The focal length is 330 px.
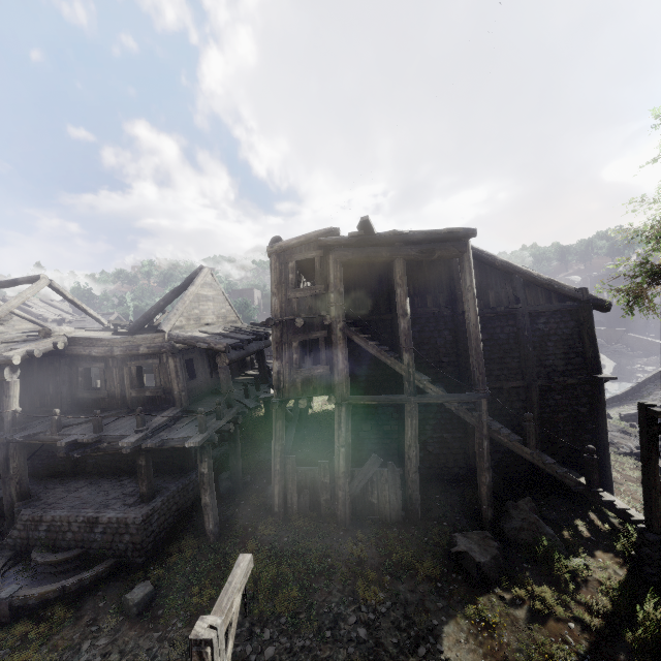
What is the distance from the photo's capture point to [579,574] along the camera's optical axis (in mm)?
8977

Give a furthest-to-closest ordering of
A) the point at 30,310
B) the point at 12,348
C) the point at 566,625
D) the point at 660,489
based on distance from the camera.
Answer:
the point at 30,310 > the point at 12,348 > the point at 660,489 > the point at 566,625

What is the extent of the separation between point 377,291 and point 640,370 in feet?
162

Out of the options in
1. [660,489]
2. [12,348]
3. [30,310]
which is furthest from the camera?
[30,310]

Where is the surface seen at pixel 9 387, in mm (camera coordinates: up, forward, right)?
(-1986, 11453, -11113)

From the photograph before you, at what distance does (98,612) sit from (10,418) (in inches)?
281

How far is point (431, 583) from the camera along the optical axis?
9047mm

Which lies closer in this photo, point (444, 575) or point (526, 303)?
point (444, 575)

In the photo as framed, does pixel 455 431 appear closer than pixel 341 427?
No

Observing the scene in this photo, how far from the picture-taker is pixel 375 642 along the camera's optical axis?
7.70 m

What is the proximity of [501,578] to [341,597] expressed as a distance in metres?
4.43

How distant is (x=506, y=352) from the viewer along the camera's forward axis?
13.1m

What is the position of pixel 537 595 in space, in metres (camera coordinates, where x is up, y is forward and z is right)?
(-6.81, 8.50, 5.33)

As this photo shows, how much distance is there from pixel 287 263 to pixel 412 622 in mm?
10822

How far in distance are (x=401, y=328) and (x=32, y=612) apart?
1303cm

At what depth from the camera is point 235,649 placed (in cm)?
771

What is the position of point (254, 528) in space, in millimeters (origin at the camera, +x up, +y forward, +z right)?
(-6709, 11211, -2575)

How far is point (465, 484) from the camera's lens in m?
12.9

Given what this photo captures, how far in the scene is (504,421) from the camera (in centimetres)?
1304

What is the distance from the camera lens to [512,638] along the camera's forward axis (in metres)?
7.67

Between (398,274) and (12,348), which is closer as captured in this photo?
(398,274)

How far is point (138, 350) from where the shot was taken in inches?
518

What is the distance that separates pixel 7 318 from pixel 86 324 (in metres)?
27.2
